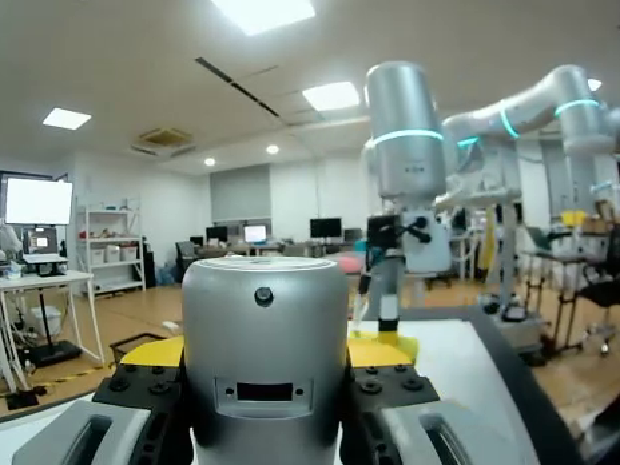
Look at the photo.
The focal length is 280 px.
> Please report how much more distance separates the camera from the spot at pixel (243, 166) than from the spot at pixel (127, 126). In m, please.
2.39 m
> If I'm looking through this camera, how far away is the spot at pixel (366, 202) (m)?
5.10 m
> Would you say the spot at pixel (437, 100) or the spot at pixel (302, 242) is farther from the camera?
the spot at pixel (302, 242)
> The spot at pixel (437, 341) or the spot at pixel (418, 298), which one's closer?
the spot at pixel (437, 341)
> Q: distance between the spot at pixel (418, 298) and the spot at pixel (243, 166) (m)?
4.84 m
